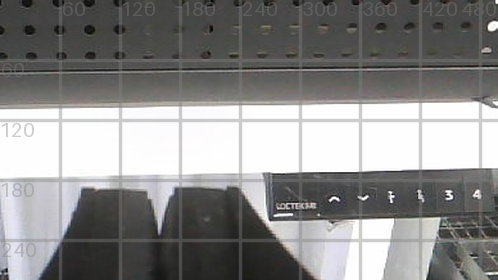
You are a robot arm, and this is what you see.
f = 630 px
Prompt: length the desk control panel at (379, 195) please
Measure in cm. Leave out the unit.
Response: 14

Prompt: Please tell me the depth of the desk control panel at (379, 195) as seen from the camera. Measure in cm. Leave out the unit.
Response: 36

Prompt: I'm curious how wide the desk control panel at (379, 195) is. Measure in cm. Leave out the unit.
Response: 3

